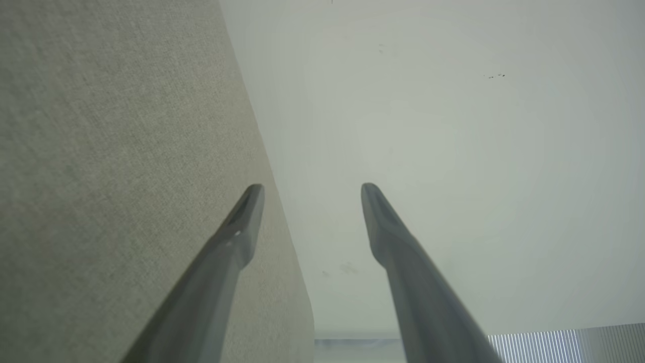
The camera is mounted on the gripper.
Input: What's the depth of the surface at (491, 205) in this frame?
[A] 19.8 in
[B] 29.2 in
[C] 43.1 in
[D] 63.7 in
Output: B
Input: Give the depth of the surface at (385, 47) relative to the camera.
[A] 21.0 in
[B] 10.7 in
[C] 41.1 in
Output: A
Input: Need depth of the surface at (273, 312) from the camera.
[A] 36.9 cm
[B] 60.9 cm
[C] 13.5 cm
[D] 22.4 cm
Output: A
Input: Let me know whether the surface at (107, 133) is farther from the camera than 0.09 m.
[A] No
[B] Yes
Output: B
